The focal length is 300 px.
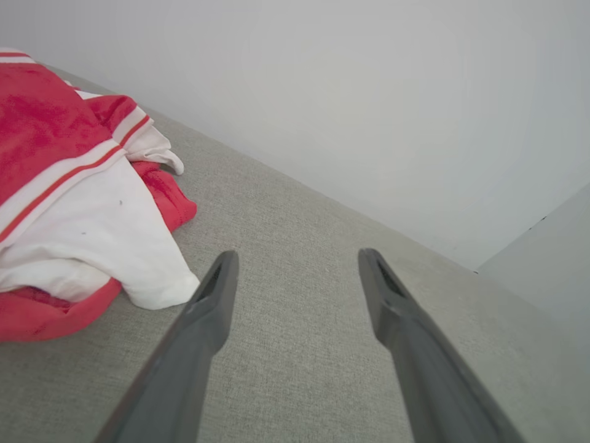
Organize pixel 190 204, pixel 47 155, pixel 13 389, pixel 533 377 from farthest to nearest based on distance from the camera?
pixel 533 377, pixel 190 204, pixel 47 155, pixel 13 389

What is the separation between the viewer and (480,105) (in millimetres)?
529

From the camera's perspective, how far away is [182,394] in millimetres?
63

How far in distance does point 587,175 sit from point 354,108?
0.532 m

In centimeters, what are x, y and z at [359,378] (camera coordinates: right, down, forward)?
(5.1, 12.4, 24.0)

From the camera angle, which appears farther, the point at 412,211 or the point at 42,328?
the point at 412,211

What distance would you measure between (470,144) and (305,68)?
35.0cm

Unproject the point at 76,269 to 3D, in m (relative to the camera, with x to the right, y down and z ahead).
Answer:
(-0.120, 0.026, 0.165)

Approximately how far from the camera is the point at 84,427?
0.489ft

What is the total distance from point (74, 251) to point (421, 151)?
58.2 centimetres

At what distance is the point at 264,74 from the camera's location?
1.655 feet

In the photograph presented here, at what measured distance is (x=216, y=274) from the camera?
95mm

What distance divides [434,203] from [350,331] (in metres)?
0.493

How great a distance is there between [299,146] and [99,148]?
405 mm

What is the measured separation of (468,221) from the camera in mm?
688

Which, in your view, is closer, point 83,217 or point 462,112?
point 83,217

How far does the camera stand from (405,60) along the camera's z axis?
48.6cm

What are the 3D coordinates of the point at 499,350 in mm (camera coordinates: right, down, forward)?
(255, 161, 370)

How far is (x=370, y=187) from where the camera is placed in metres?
0.642

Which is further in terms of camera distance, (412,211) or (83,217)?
(412,211)

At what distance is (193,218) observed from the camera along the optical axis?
0.277m

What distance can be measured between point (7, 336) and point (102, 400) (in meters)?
0.057

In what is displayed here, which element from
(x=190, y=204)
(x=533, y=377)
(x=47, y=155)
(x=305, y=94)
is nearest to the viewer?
(x=47, y=155)
